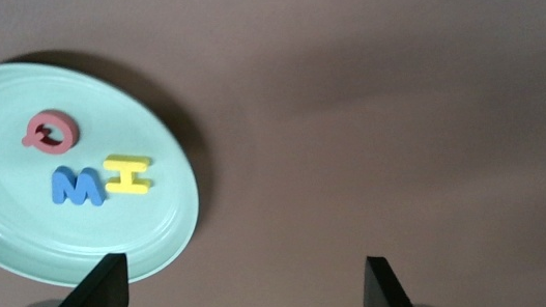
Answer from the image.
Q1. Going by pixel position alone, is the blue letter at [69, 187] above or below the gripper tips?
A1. In the photo, the blue letter at [69, 187] is above the gripper tips.

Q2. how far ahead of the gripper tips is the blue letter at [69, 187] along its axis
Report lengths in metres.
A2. About 0.138 m, forward only.

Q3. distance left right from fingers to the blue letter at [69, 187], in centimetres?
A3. I'd say 14.3 cm to the left.

